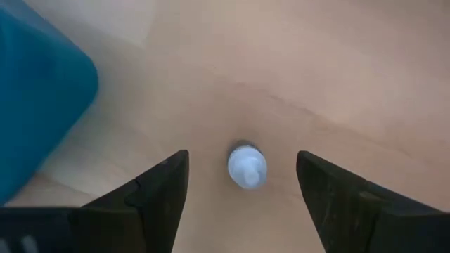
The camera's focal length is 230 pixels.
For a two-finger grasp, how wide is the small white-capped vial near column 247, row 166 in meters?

0.020

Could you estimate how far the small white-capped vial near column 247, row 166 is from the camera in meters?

0.109

